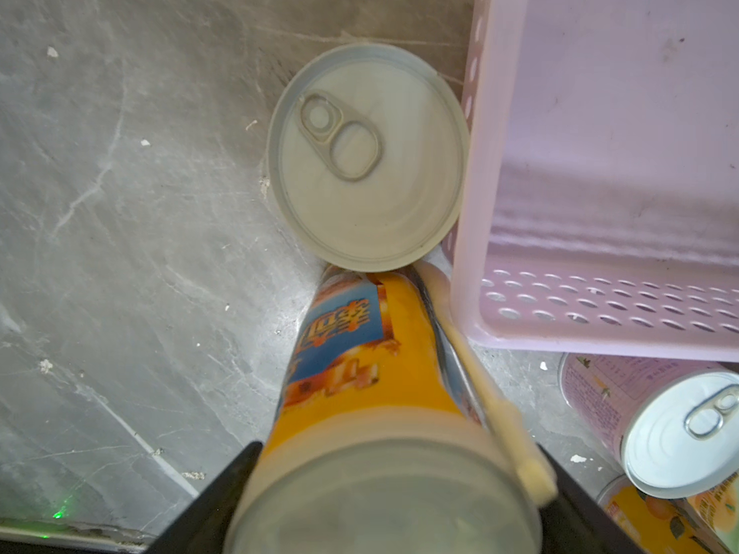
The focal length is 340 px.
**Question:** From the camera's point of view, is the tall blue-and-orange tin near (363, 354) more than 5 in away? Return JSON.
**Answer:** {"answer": false}

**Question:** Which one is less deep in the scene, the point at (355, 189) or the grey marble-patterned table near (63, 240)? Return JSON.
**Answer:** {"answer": "point at (355, 189)"}

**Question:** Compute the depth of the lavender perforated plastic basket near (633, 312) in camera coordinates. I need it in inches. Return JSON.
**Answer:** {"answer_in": 5}

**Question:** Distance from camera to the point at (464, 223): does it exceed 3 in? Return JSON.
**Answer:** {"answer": true}

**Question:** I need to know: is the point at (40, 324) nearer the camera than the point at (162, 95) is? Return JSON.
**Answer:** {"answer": false}

